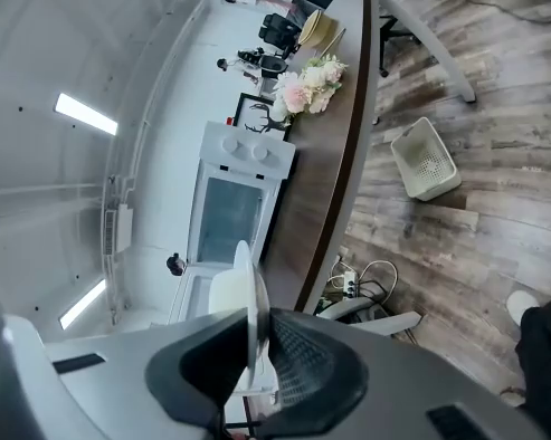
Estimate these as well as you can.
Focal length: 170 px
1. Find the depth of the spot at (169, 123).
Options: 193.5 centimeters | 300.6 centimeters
300.6 centimeters
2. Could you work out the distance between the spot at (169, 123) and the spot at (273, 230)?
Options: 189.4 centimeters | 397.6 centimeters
397.6 centimeters
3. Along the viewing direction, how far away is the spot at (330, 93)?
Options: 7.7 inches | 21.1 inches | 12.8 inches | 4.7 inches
12.8 inches
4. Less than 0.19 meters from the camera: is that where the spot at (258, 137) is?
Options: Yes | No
No
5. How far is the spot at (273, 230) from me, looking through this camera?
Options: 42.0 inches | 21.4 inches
21.4 inches
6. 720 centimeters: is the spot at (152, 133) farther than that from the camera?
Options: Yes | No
No
